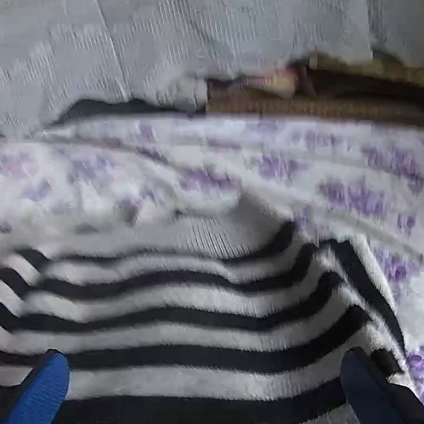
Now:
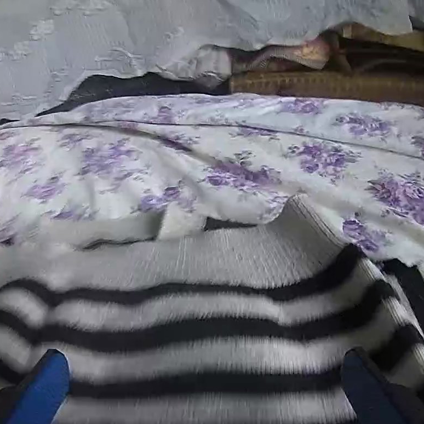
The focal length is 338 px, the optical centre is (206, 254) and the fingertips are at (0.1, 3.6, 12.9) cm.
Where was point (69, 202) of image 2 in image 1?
[59, 203]
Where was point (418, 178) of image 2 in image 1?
[364, 181]
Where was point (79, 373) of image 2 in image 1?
[66, 315]
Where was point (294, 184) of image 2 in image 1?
[252, 188]
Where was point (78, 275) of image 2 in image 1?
[67, 247]
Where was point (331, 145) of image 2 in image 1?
[287, 157]
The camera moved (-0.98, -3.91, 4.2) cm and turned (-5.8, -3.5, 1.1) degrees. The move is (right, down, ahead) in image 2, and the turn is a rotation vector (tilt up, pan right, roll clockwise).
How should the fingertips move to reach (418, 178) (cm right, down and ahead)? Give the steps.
Match in image 1: (364, 181)
Lens distortion: too large to triangulate
Estimated depth ≈ 24.5 cm
Right of the camera ≈ 18.4 cm
Down from the camera ≈ -6.6 cm
From the fingertips = (right, down, depth) − fingertips = (18.4, -6.6, 24.5) − (0.1, 3.6, 12.9) = (18.3, -10.2, 11.6) cm
If I closed now, would that point be between the fingertips? no
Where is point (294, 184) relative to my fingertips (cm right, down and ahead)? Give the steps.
Match in image 1: (252, 188)
Lens distortion: small
Without the rotation = (252, 188) rotated by (5.8, 3.5, -1.1) degrees = (273, 150)
Disparity in y = 150 − 184 = -34 px
Pixels from centre = 150 − 254 = -104 px
Depth = (focal length × move down − pixels from centre × move ahead) / disparity = (338 × (-3.91) − (-104) × 4.2) / (-34) = (-1321.58 − (-436.8)) / (-34) = -884.78 / (-34) = 26.0 cm
Right of the camera ≈ 7.1 cm
Down from the camera ≈ -5.6 cm
From the fingertips = (right, down, depth) − fingertips = (7.1, -5.6, 26.0) − (0.1, 3.6, 12.9) = (7.0, -9.2, 13.1) cm
If I closed now, would that point be between the fingertips? no
